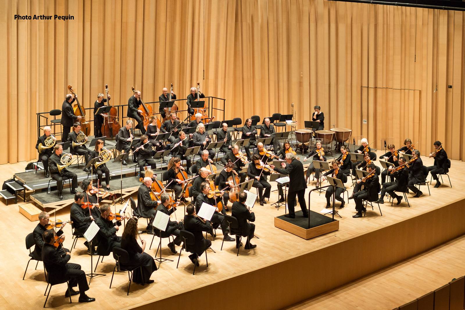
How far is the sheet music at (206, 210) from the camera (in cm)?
704.3
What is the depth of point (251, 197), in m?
7.758
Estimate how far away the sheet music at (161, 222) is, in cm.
687.1
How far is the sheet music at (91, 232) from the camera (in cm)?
648.8
